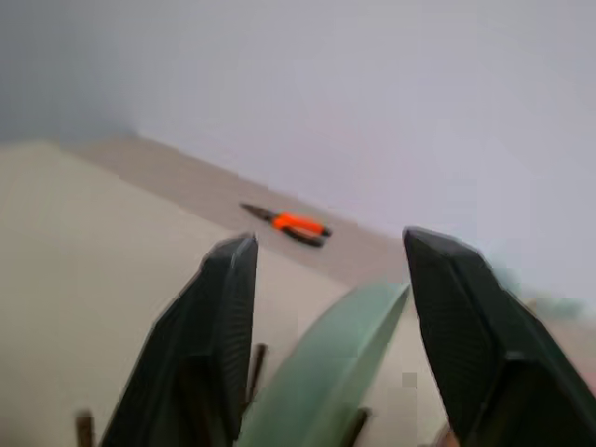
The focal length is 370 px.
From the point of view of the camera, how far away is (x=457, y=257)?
0.242 ft

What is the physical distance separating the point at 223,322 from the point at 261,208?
1.883ft

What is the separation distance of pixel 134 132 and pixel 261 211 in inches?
15.54

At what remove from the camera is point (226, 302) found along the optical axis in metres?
0.068

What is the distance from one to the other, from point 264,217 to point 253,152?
0.492 ft

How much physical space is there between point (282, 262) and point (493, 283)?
0.435 metres

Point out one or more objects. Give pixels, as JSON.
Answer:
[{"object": "green plate", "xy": [321, 373]}]

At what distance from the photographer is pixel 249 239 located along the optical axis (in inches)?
3.58

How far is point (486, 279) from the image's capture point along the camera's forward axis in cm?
6.8

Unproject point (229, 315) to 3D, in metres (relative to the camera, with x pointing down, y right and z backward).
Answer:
(0.017, -0.012, -0.068)

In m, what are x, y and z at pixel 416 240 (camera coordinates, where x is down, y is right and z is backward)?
(0.004, 0.030, -0.090)

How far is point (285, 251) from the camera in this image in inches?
20.68

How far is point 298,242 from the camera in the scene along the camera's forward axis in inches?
22.00

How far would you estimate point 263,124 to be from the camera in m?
0.661

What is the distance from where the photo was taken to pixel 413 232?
0.097 m
